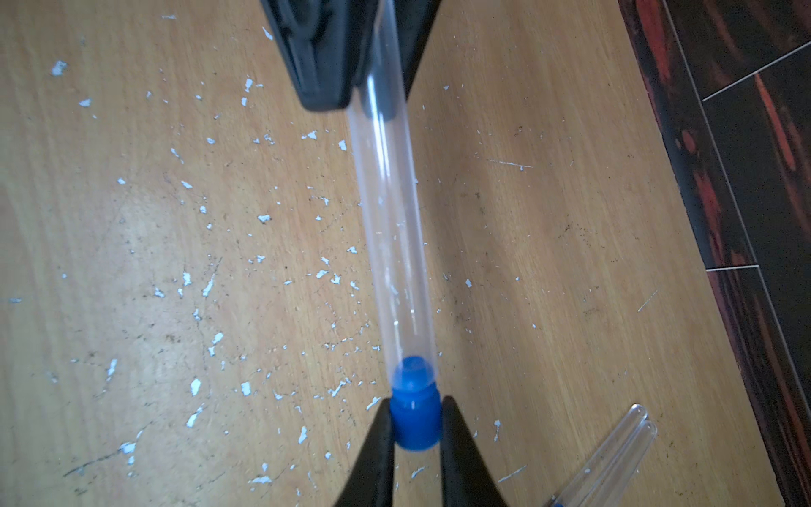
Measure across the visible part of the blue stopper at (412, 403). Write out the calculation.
Real size ≈ 1.5 cm
Edges: (390, 404), (441, 403)
Apparent size = √((441 - 390)² + (404 - 403)²) = 51 px
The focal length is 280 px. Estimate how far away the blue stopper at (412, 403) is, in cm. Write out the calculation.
Distance from the camera = focal length · real size / apparent size = 280 · 1.5 / 51 = 8.2 cm
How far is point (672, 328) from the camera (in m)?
0.356
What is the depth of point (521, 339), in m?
0.275
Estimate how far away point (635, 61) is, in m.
0.438
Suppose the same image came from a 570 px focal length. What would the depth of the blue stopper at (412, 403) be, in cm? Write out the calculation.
Distance from the camera = focal length · real size / apparent size = 570 · 1.5 / 51 = 16.8 cm
